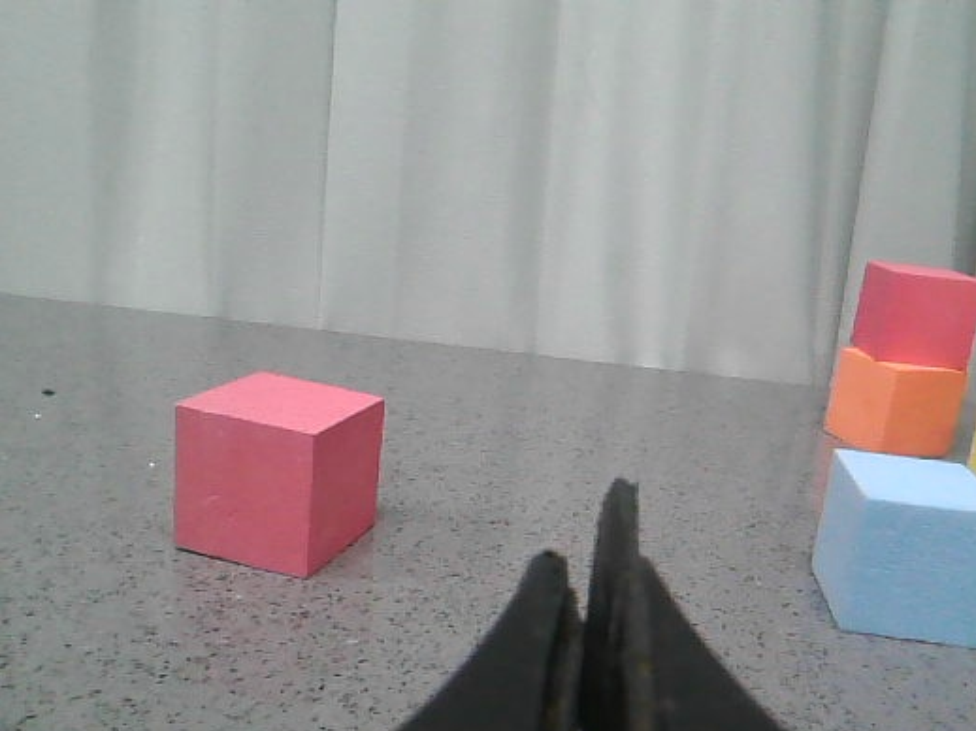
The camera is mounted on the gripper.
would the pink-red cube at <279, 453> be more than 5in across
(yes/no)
No
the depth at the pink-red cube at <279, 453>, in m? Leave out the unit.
0.353
